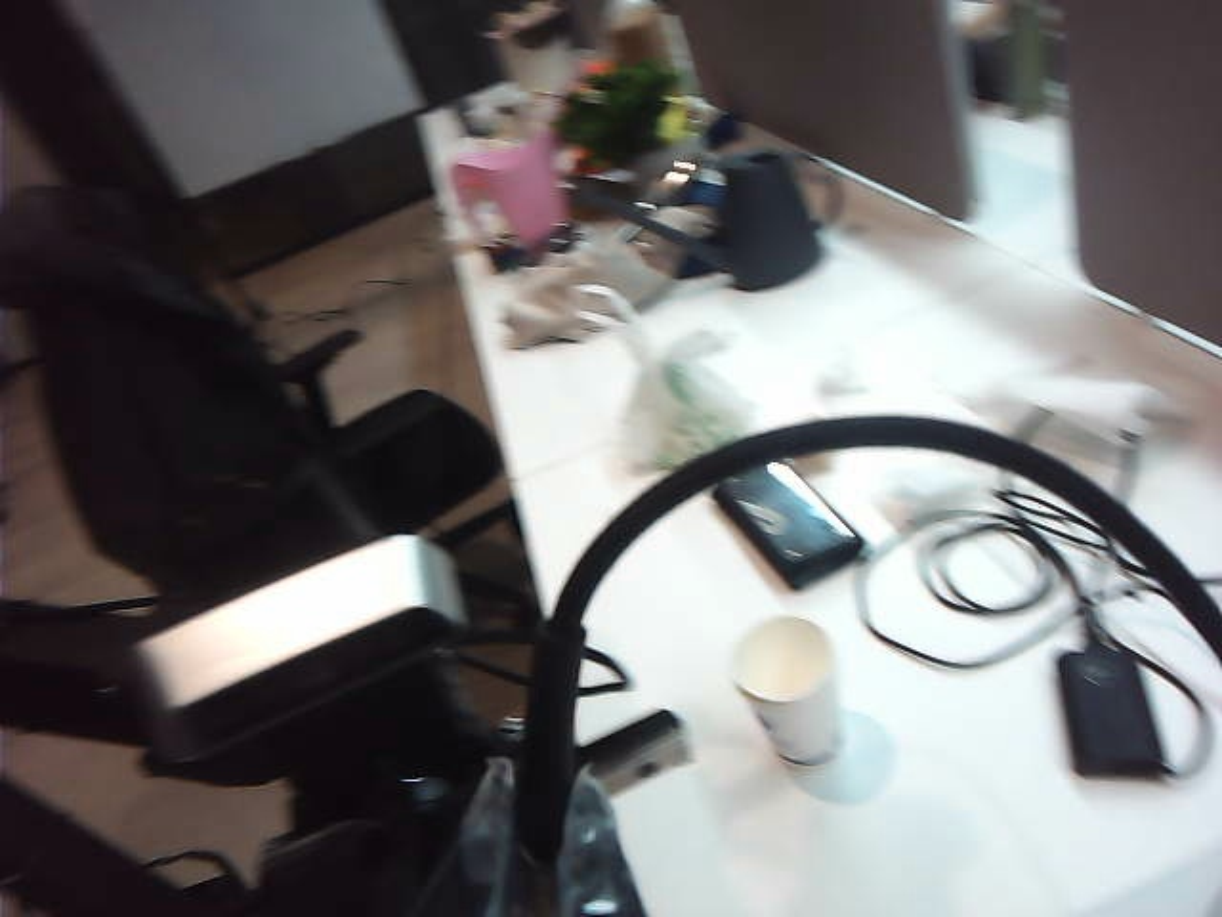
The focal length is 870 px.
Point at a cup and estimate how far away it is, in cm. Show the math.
Pixel: (783, 658)
Opposite edges: (778, 617), (793, 763)
Span in the image = √((793 - 778)² + (763 - 617)²) = 147 px
Real span ≈ 10.3 cm
Distance = focal length × real span / span in the image = 870 × 10.3 / 147 = 61.0 cm
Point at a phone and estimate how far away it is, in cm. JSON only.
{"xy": [804, 539], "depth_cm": 78.6}
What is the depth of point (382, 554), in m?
0.213
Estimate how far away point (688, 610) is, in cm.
79.8
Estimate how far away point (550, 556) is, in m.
0.917
